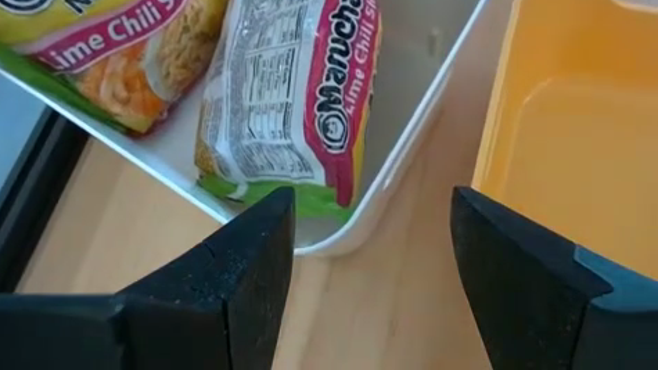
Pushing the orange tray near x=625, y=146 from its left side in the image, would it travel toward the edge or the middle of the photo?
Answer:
the edge
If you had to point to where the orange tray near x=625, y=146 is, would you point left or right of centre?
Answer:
right
